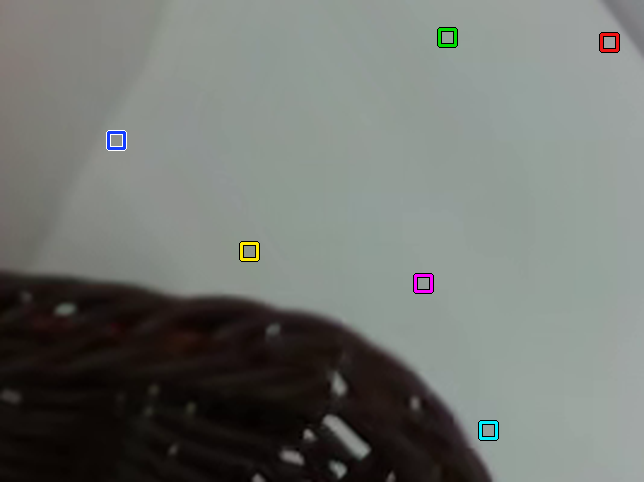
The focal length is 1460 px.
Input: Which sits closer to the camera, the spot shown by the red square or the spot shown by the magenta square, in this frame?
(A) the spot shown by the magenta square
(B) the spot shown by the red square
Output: A
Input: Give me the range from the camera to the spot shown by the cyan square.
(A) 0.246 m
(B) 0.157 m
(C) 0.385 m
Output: C
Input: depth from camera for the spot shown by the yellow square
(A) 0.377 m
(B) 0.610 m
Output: A
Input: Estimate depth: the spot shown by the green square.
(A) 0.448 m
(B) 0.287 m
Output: A
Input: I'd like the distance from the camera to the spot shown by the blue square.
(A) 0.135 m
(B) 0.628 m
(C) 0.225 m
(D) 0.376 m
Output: D
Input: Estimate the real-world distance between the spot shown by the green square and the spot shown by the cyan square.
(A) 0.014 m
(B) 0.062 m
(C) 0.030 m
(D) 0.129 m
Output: D
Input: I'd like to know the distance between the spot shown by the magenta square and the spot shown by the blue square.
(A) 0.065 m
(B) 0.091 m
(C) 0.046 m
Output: B
